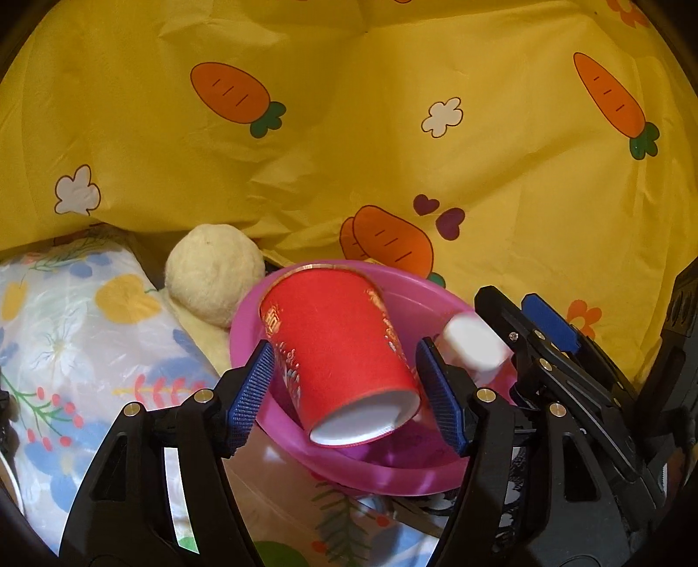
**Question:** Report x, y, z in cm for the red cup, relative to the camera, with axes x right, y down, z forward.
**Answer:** (-0.4, 3.0, 10.8)

